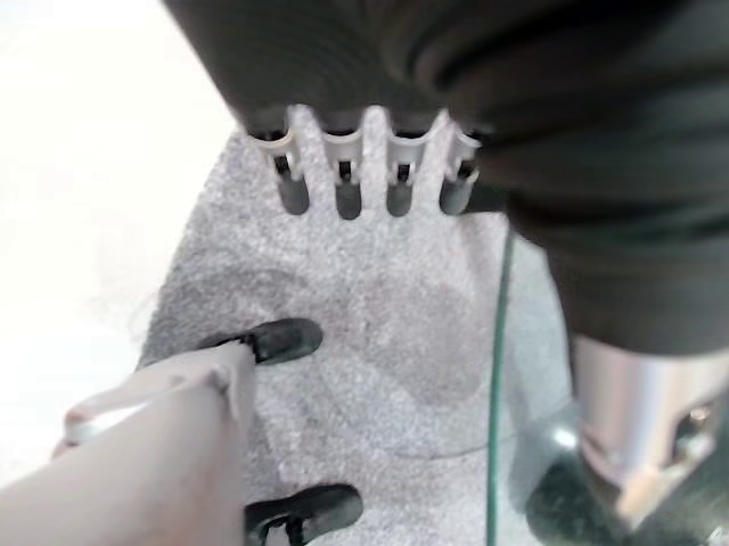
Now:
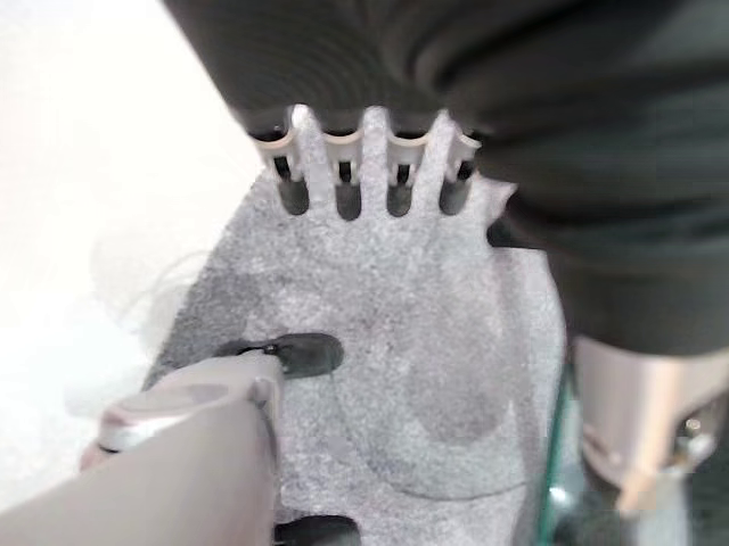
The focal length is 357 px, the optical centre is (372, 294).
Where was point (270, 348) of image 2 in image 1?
[247, 338]
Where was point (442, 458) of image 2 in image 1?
[430, 420]
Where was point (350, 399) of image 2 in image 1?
[334, 377]
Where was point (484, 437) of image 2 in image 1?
[469, 396]
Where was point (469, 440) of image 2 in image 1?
[455, 400]
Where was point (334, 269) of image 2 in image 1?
[302, 254]
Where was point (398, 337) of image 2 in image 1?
[374, 312]
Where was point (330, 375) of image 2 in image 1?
[312, 357]
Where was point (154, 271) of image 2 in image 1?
[123, 278]
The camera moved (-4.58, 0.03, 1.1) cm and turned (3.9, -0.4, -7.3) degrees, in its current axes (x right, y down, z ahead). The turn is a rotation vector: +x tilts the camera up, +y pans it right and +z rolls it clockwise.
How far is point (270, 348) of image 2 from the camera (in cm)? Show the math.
In image 1: (247, 338)
Lens distortion: small
Without the rotation = (247, 338) rotated by (-3.9, 0.4, 7.3) degrees = (242, 346)
Parallax in x = 242 - 270 = -28 px
Pixels from centre = 242 - 372 = -130 px
Depth = (focal length * move right - pixels from centre * move ahead) / parallax = (357 * (-4.58) - (-130) * 1.1) / (-28) = (-1635.06 - (-143)) / (-28) = -1492.06 / (-28) = 53.3 cm
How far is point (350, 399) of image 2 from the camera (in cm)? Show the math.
In image 1: (334, 377)
Lens distortion: small
Without the rotation = (334, 377) rotated by (-3.9, 0.4, 7.3) degrees = (324, 397)
Parallax in x = 324 - 350 = -26 px
Pixels from centre = 324 - 372 = -48 px
Depth = (focal length * move right - pixels from centre * move ahead) / parallax = (357 * (-4.58) - (-48) * 1.1) / (-26) = (-1635.06 - (-52.8)) / (-26) = -1582.26 / (-26) = 60.9 cm
